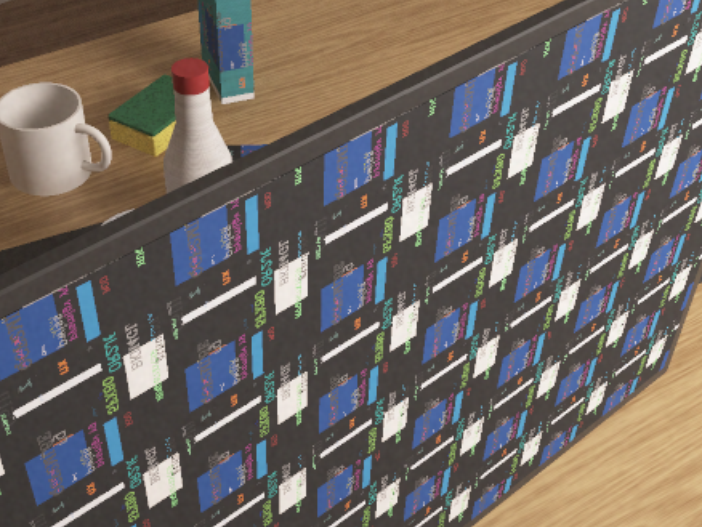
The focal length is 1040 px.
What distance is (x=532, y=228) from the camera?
0.50 metres

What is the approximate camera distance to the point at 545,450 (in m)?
0.69

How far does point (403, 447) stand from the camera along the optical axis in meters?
0.53

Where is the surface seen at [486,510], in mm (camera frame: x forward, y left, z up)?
(671, -86, -158)

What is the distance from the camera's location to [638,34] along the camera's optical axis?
0.47 m

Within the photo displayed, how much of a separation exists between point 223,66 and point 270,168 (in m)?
0.87

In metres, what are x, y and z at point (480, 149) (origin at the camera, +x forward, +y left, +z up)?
(0.432, -0.053, 0.047)

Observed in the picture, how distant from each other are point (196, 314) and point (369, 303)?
3.85 inches

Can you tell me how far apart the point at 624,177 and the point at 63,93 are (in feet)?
2.37

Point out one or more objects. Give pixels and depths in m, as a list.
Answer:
- sponge (146, 117): 1.139 m
- monitor (233, 422): 0.412 m
- mug (50, 148): 1.048 m
- box (225, 10): 1.143 m

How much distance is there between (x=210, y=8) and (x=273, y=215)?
85.7 cm

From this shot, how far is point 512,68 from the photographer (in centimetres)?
41.6

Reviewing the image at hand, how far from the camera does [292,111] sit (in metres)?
1.22

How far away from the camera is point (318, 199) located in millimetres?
373

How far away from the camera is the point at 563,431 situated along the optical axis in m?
0.69
